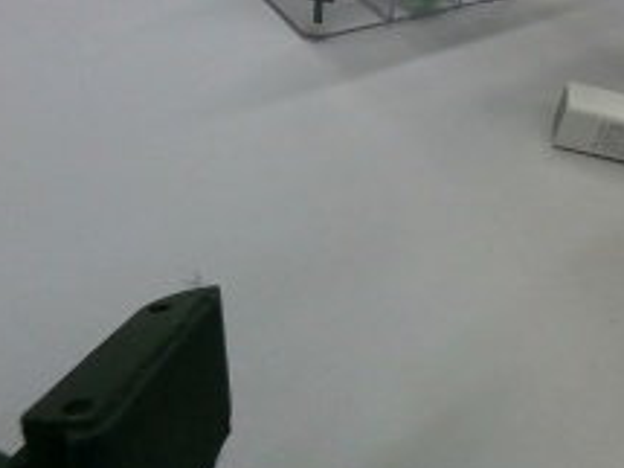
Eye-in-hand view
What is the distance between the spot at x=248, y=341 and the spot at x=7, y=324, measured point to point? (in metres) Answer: Around 0.060 m.
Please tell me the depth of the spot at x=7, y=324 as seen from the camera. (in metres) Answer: Around 0.172 m.
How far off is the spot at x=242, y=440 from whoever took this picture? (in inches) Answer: Around 6.0 in.
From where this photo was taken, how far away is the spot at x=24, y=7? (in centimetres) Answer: Around 27.5 cm.
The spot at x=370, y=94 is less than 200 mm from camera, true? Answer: No.
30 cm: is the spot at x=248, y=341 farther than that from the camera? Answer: No.
